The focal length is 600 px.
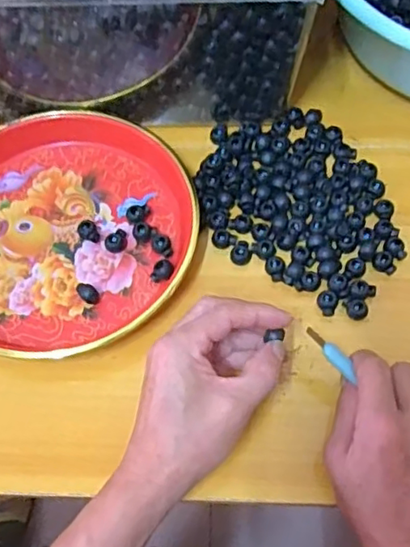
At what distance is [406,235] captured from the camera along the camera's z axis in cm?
47.2

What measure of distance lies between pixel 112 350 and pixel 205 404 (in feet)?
0.383

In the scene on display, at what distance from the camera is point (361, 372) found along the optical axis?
372mm

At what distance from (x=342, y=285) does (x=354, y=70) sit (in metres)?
0.216

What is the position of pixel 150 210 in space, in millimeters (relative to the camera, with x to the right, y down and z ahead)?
(-44, -49, 490)

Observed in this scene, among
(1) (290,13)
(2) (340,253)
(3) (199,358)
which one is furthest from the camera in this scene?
(2) (340,253)

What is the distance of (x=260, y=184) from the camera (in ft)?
1.607

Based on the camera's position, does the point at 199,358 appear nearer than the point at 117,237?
Yes

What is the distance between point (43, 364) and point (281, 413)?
0.177 metres

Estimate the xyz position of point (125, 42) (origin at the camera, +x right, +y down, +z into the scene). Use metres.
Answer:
(-0.057, -0.165, 0.446)

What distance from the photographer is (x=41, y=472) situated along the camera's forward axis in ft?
1.322

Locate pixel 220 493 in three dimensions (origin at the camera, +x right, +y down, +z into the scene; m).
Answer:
(0.010, 0.151, 0.396)

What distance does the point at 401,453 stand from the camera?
13.33 inches

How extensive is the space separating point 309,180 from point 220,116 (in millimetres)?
98

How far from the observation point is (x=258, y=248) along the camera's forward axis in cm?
46.9

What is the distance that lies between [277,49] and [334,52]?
0.130 metres

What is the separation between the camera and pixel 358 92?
541mm

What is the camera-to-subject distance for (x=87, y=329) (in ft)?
1.463

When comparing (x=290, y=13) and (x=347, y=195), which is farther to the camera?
(x=347, y=195)

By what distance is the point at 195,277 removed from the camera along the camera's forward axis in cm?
46.5

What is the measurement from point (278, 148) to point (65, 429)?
0.928 ft

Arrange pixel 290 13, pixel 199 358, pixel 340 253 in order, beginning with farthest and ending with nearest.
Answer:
pixel 340 253 → pixel 290 13 → pixel 199 358

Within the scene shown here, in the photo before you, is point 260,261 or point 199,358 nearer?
point 199,358
